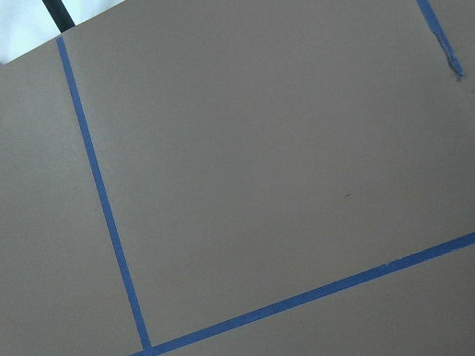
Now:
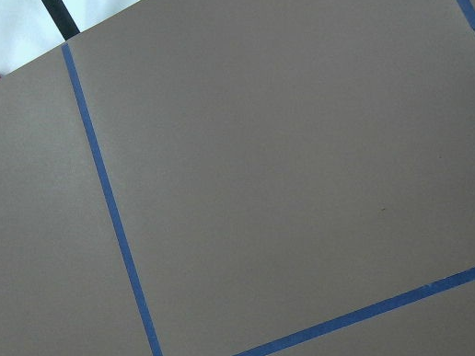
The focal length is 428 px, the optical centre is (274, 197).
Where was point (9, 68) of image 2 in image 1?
[7, 57]
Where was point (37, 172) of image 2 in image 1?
[32, 156]
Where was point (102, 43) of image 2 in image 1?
[95, 37]
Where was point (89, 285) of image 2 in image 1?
[79, 261]
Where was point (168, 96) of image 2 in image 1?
[155, 87]
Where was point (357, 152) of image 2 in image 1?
[326, 142]
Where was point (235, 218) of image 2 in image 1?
[214, 201]
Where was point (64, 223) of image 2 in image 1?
[57, 204]
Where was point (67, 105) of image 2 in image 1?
[61, 94]
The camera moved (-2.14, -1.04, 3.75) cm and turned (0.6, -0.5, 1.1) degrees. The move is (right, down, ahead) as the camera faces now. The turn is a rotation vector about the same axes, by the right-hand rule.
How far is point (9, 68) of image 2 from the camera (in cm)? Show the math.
In image 1: (7, 57)
Lens distortion: small
Without the rotation = (7, 57) rotated by (-0.6, 0.5, -1.1) degrees = (10, 68)
Disparity in x = 10 - 9 = 1 px, too small to triangulate
Depth by eye ~ 63.3 cm
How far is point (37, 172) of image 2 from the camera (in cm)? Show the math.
In image 1: (32, 156)
Lens distortion: small
Without the rotation = (32, 156) rotated by (-0.6, 0.5, -1.1) degrees = (36, 165)
Disparity in y = 165 - 172 = -7 px, too small to triangulate
Depth by eye ~ 48.8 cm
